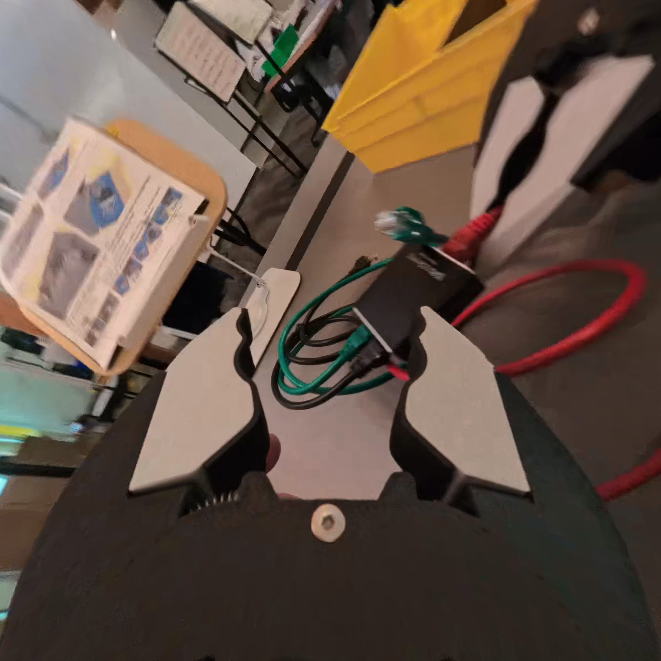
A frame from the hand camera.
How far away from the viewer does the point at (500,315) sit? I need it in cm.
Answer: Roughly 21.4 cm.
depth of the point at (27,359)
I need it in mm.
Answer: About 3868 mm.
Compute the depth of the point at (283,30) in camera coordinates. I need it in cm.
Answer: The depth is 192.7 cm.
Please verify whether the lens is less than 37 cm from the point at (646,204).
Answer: Yes.
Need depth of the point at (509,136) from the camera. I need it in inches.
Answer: Maybe 5.7 in.
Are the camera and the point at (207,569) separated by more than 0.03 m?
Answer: Yes.
